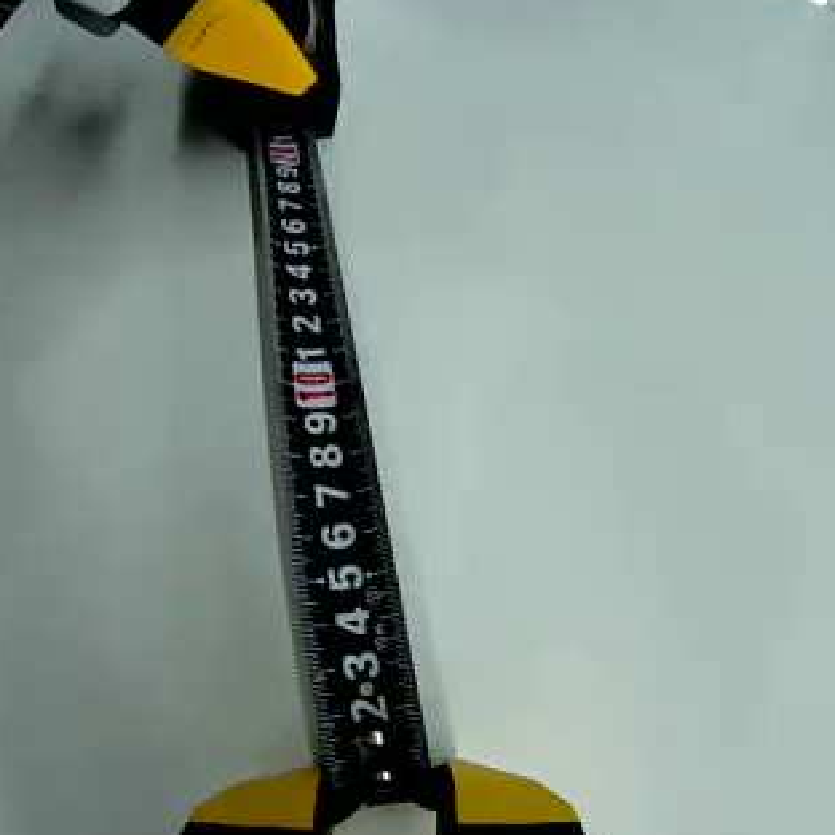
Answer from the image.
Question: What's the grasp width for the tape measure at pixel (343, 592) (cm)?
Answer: Roughly 2.2 cm.

